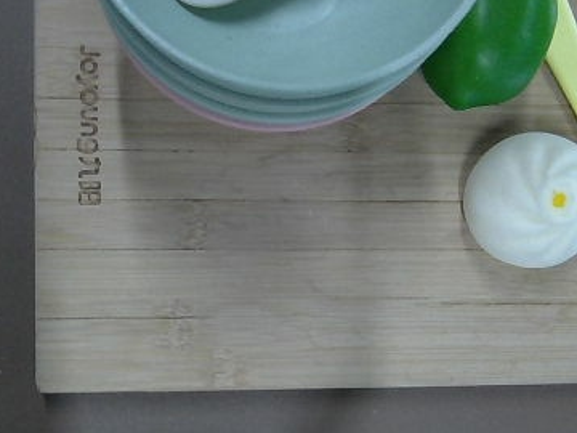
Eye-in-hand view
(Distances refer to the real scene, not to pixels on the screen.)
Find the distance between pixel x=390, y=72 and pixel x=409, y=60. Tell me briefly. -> distance from pixel x=390, y=72 to pixel x=409, y=60 is roughly 0.007 m
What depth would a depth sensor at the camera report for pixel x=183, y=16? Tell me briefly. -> Along the camera's viewing axis, pixel x=183, y=16 is 0.266 m out.
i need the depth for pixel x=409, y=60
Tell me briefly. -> Looking through the camera, pixel x=409, y=60 is about 0.227 m away.
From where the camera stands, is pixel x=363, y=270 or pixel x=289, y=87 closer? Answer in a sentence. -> Pixel x=363, y=270 and pixel x=289, y=87 differ in depth, and the closer of them is pixel x=289, y=87.
